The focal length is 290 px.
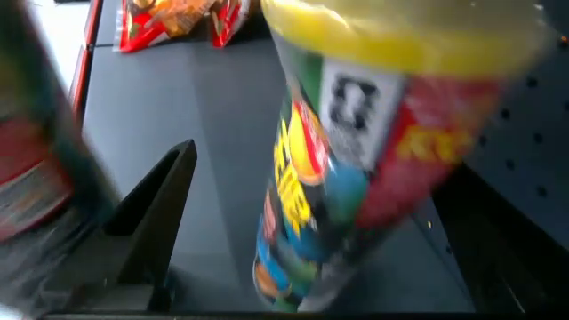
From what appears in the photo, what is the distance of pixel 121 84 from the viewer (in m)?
0.356

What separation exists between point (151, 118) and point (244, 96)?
4.51 inches

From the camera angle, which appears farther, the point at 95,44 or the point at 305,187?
the point at 95,44

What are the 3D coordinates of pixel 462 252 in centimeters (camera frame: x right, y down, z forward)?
(5.8, 3.0, 9.3)

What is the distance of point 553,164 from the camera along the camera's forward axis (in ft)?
0.574

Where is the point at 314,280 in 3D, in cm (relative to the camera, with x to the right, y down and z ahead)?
(1.6, 6.0, 14.4)

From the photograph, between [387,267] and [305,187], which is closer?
[305,187]

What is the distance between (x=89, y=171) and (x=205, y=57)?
0.368 m

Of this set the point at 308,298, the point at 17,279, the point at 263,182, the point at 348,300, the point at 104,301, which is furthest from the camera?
the point at 263,182

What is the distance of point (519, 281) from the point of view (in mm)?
70

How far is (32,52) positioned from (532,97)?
0.240m

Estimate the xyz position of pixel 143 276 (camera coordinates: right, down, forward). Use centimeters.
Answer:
(-3.8, 3.2, 7.9)

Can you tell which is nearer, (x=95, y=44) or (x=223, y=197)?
(x=223, y=197)

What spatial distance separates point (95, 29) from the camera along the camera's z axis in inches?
17.27

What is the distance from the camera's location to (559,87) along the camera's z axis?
0.164 metres

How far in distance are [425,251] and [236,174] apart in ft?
0.608

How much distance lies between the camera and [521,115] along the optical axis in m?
0.186

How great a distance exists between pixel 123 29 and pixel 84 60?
0.077 meters

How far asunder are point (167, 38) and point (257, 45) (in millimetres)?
136

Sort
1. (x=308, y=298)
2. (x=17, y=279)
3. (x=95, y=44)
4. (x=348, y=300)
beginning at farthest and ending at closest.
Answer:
(x=95, y=44) > (x=348, y=300) > (x=308, y=298) > (x=17, y=279)

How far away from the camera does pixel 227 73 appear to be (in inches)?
15.86

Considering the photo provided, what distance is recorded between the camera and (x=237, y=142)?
0.314 m

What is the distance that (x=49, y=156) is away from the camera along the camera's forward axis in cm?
7.5
